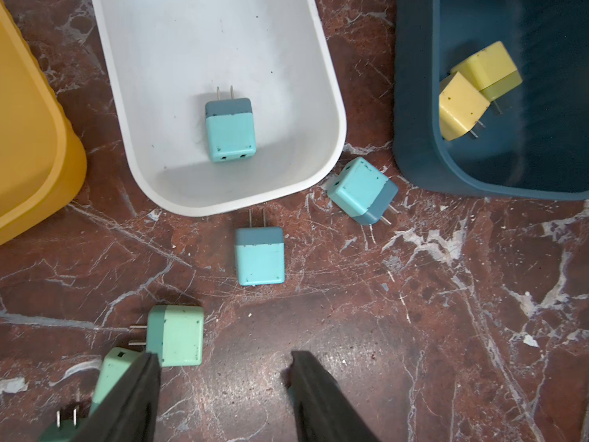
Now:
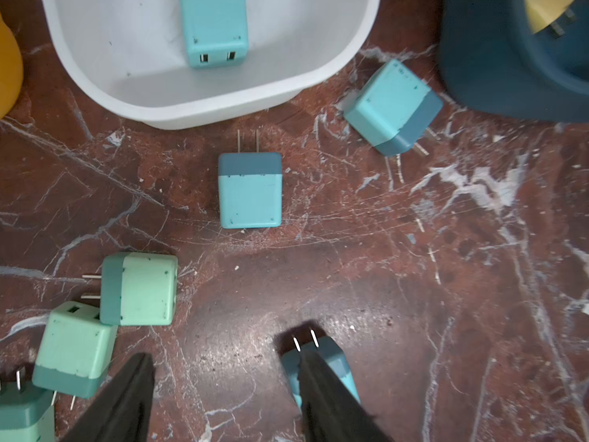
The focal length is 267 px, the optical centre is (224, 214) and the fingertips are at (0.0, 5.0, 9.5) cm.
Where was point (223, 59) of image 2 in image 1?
[237, 157]
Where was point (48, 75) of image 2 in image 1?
[103, 168]
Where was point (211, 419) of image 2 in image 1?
out of view
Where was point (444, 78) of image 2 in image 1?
[399, 166]
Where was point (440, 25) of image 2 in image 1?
[393, 128]
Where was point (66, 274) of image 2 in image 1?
[112, 325]
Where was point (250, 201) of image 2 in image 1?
[260, 264]
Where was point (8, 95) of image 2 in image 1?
[77, 187]
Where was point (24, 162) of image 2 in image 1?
[82, 234]
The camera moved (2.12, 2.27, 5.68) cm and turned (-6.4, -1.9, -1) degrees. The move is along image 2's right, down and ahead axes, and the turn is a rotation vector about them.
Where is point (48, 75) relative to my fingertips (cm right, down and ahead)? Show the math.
In image 1: (103, 168)
Lens distortion: small
Without the rotation = (103, 168) rotated by (6.4, 1.9, 1) degrees = (112, 135)
Disparity in x = 112 − 48 = 64 px
Pixels from centre = 112 − 224 = -112 px
Depth = (focal length × move right − pixels from centre × move ahead) / disparity = (267 × 2.12 − (-112) × 5.68) / 64 = (566.04 − (-636.16)) / 64 = 1202.2 / 64 = 18.8 cm
Right of the camera ≈ -12.4 cm
Down from the camera ≈ -9.2 cm
From the fingertips = (right, down, depth) − fingertips = (-12.4, -9.2, 18.8) − (0.0, 5.0, 9.5) = (-12.4, -14.2, 9.3) cm
Between the fingers? no
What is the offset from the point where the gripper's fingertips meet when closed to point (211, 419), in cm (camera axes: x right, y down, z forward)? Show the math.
In image 1: out of view, so can't triangulate
Estimated depth ≈ 20.0 cm
Right of the camera ≈ -1.0 cm
Down from the camera ≈ 14.4 cm
From the fingertips = (right, down, depth) − fingertips = (-1.0, 14.4, 20.0) − (0.0, 5.0, 9.5) = (-1.0, 9.4, 10.5) cm
Between the fingers? no
